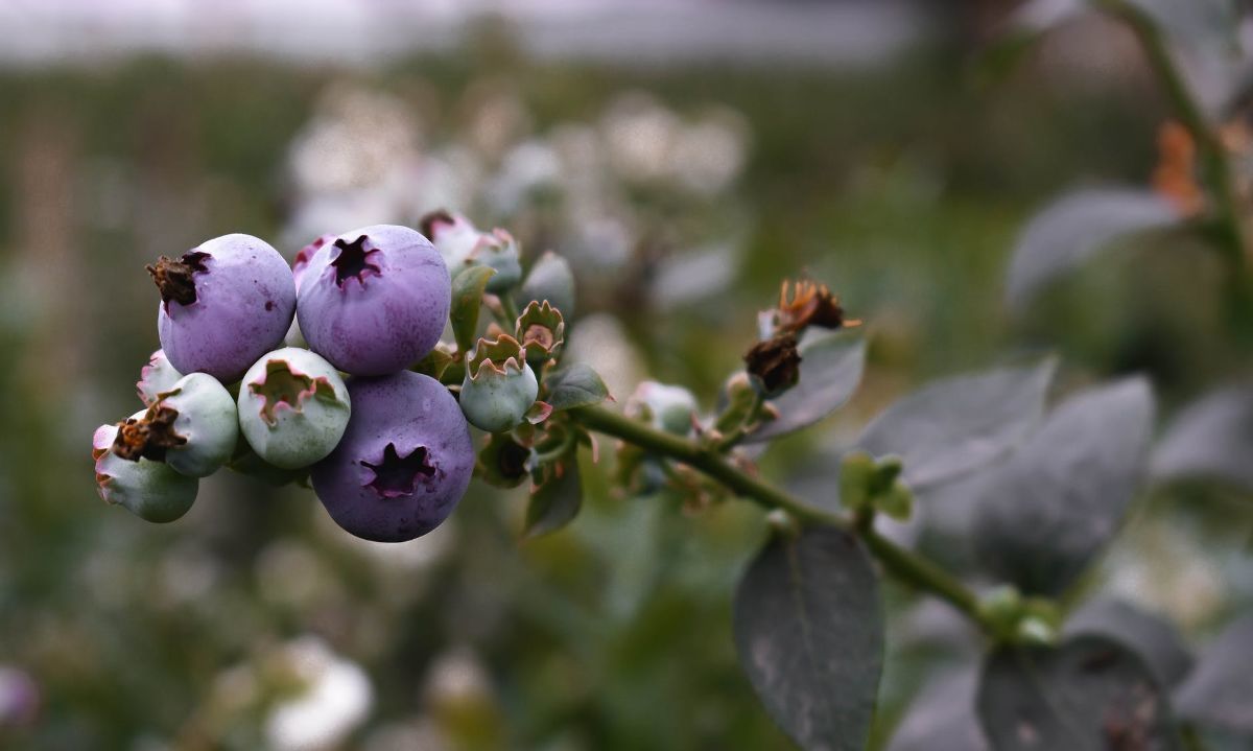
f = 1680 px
Operator: What distance is the blueberry cluster at (318, 376) from the camera at?
Robot: Roughly 14.7 centimetres.
Operator: Which sits in front relative to the camera, the blueberry bush stem at (785, 500) or the unripe green blueberry at (292, 407)?
Robot: The unripe green blueberry, it seems.
Operator: I want to know how far the ripe purple blueberry at (397, 459) is from the camera.
Robot: Roughly 14.8 centimetres from the viewpoint.
